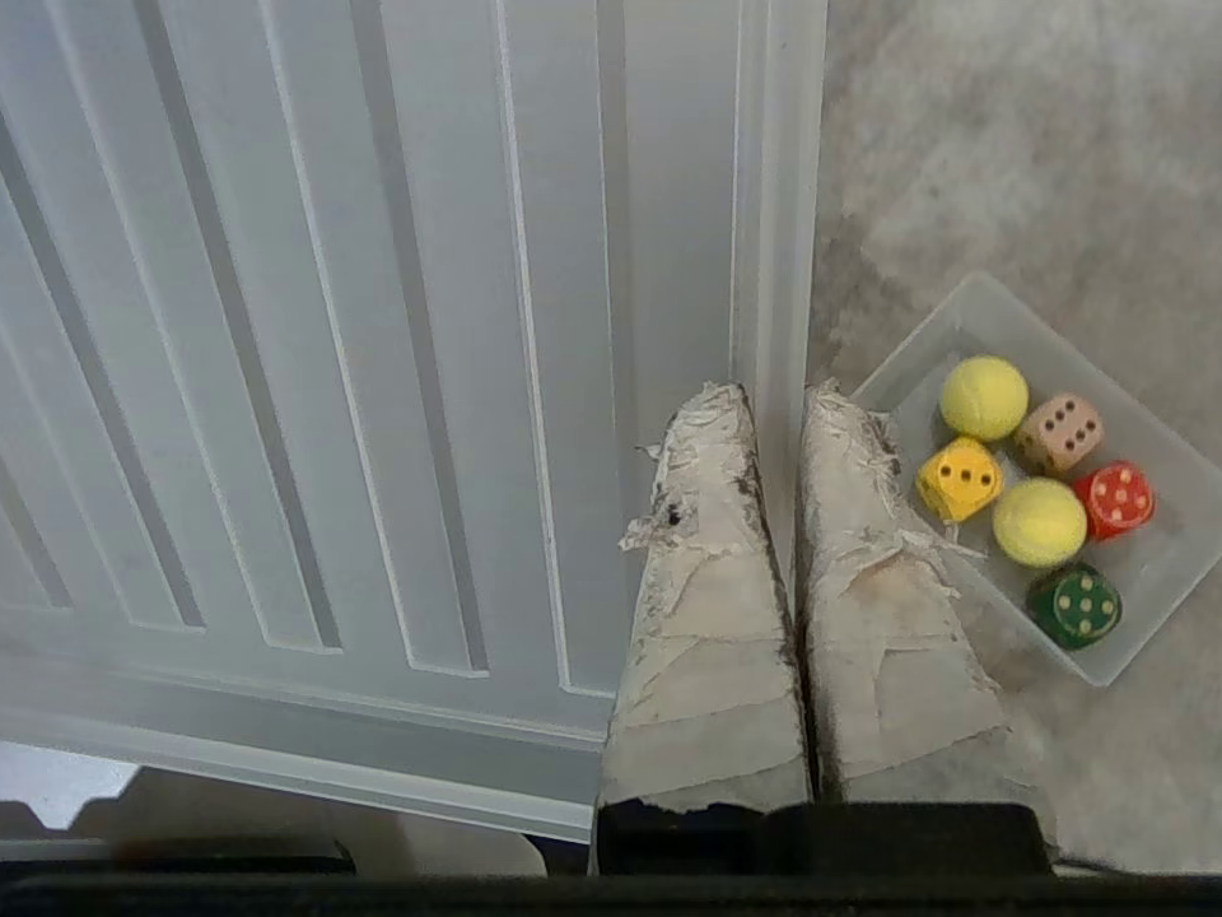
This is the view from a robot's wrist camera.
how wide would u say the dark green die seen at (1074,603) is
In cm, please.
about 5.4 cm

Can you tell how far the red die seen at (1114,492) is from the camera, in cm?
about 58.3 cm

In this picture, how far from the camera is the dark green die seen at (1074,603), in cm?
about 57.2 cm

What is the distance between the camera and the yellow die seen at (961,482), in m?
about 0.595 m

